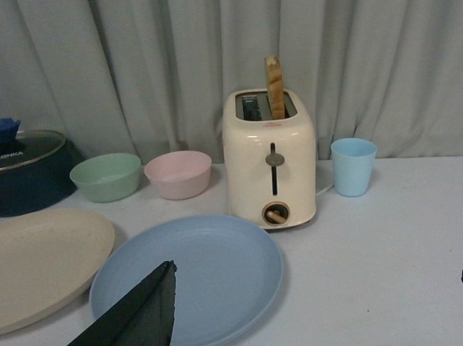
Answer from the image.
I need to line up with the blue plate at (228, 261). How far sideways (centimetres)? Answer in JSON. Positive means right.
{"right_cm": -7.5}
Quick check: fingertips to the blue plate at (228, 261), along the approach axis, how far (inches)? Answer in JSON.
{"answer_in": 11.2}
